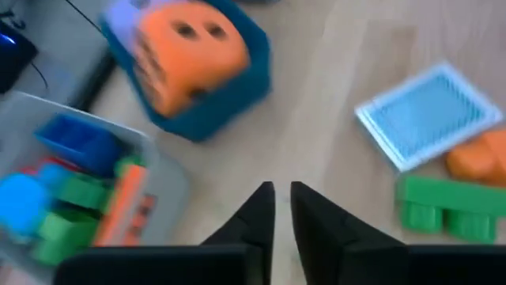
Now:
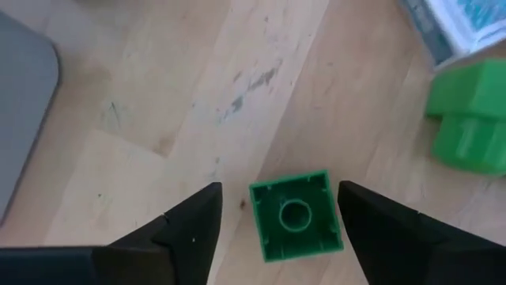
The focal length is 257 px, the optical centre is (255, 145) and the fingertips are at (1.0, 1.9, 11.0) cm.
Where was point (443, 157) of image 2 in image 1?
[405, 225]
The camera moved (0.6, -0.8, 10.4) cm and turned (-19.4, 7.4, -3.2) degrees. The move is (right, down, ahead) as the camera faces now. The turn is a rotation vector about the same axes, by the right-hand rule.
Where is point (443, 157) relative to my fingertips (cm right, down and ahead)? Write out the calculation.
Match in image 1: (405, 225)
Lens distortion: small
Corrected for the turn = (405, 225) rotated by (19.4, -7.4, 3.2) degrees = (356, 140)
Shift in x = 356 - 443 = -87 px
Pixels from centre = 356 - 255 = 101 px
Depth = (focal length × move right - pixels from centre × move ahead) / shift = (257 × 0.6 - 101 × 10.4) / (-87) = (154.2 - 1050.4) / (-87) = -896.2 / (-87) = 10.3 cm
Right of the camera = (x - centre x) × depth / focal length = (443 - 255) × 10.3 / 257 = 7.5 cm
Down from the camera = (y - centre y) × depth / focal length = (157 - 145) × 10.3 / 257 = 0.5 cm
Offset = (right, down, depth) - fingertips = (7.5, 0.5, 10.3) - (1.0, 1.9, 11.0) = (6.5, -1.4, -0.7) cm
If I closed now, would that point be between the fingertips? no
